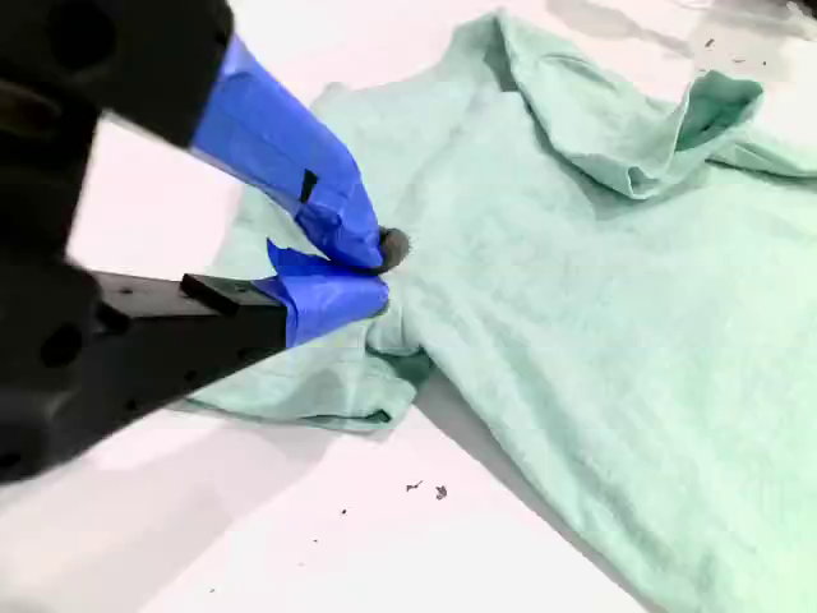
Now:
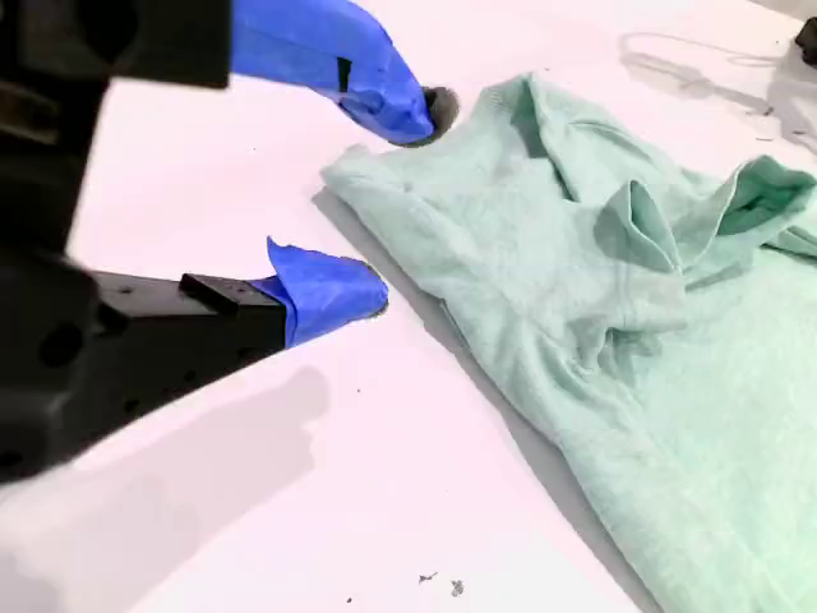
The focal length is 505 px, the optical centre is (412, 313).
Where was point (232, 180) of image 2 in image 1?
[183, 188]
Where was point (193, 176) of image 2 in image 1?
[144, 187]
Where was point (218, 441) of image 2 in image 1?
[191, 427]
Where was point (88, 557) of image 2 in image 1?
[80, 537]
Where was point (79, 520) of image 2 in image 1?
[68, 507]
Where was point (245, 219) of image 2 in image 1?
[199, 224]
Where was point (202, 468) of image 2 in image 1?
[177, 451]
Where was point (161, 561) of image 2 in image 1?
[147, 534]
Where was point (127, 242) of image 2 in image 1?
[86, 252]
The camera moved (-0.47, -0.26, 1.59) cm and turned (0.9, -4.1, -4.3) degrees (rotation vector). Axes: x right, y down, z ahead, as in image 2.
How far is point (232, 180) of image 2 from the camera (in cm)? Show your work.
Same point in image 1: (183, 188)
Lens distortion: small
With the camera's turn undone = (183, 188) rotated by (-0.9, 4.1, 4.3) degrees = (235, 185)
Shift in y = 185 - 180 = 5 px, too small to triangulate
Depth ≈ 17.2 cm
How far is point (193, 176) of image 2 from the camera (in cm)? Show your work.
Same point in image 1: (144, 187)
Lens distortion: small
With the camera's turn undone = (144, 187) rotated by (-0.9, 4.1, 4.3) degrees = (199, 182)
Shift in x = 199 - 193 = 6 px, too small to triangulate
Depth ≈ 17.1 cm
